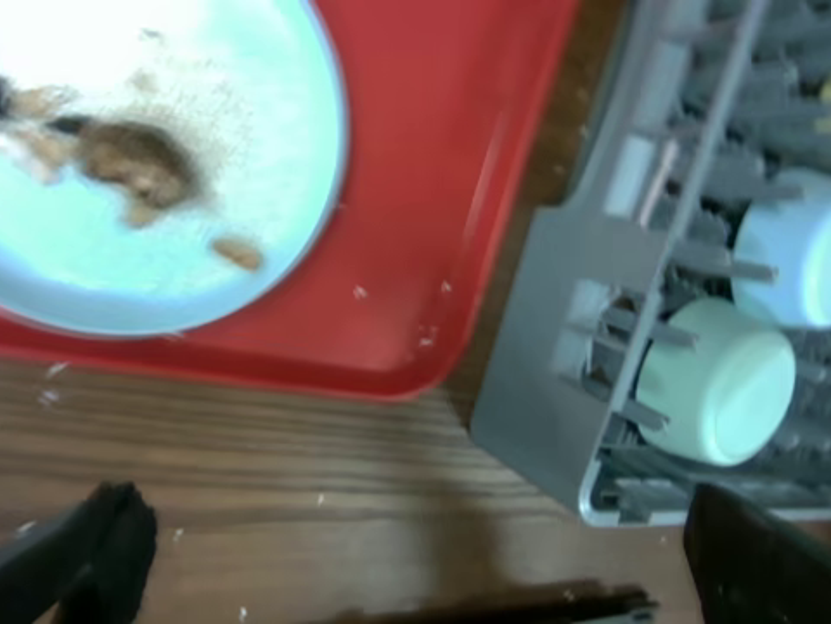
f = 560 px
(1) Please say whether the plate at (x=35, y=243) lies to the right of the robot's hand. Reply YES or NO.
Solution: NO.
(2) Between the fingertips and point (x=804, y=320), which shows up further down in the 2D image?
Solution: The fingertips.
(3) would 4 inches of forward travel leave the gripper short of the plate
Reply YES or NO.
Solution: YES.
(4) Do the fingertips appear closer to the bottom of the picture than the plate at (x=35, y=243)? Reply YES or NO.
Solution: YES.
